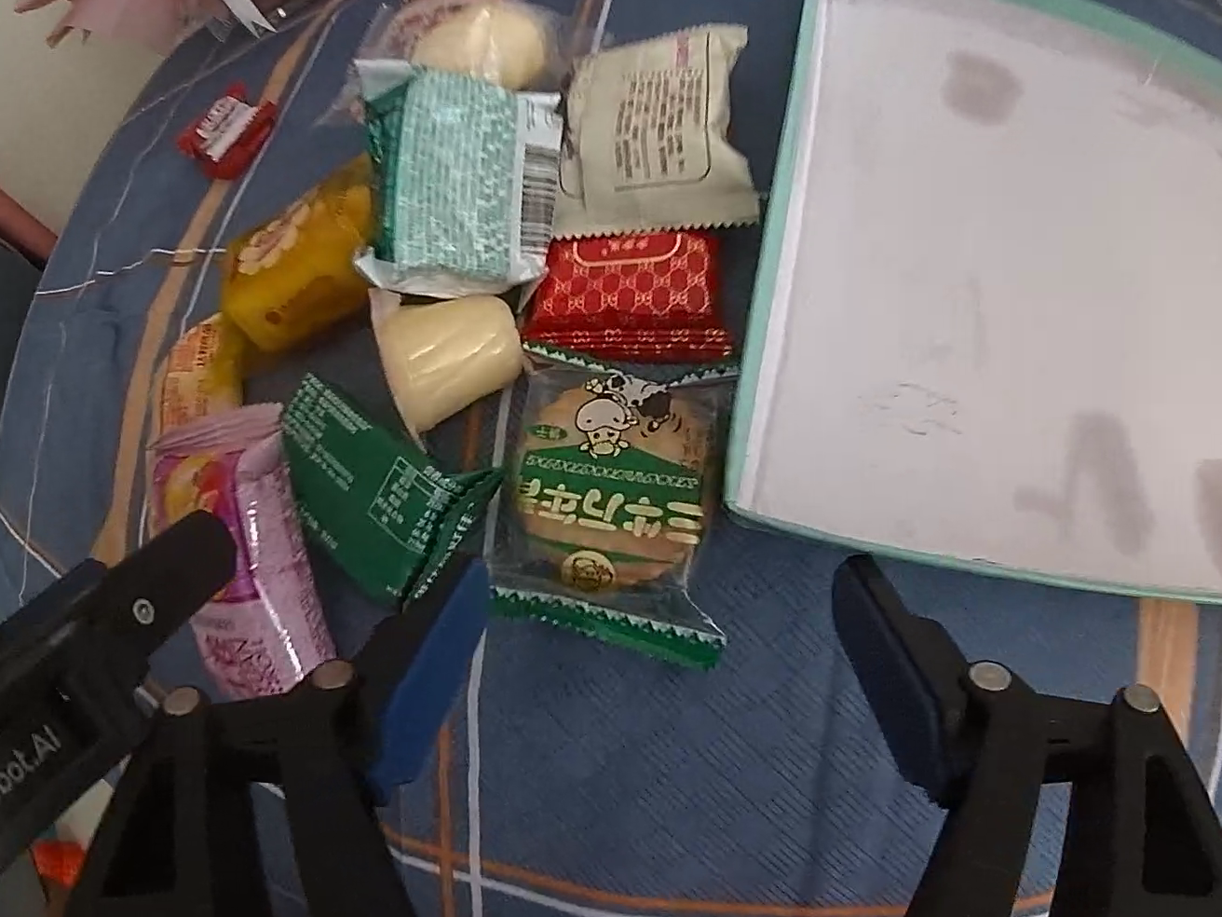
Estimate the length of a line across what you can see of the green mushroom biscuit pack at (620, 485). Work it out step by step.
Actual span ≈ 6.5 cm
Edges: (604, 639), (632, 373)
Span in pixels = √((632 - 604)² + (639 - 373)²) = 267 px
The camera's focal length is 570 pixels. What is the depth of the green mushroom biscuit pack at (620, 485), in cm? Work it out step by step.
Depth = focal length × actual span / span in pixels = 570 × 6.5 / 267 = 13.9 cm
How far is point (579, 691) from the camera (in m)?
0.137
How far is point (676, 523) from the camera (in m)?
0.127
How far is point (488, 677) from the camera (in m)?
0.141
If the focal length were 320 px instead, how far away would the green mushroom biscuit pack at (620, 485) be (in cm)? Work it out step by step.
Depth = focal length × actual span / span in pixels = 320 × 6.5 / 267 = 7.8 cm
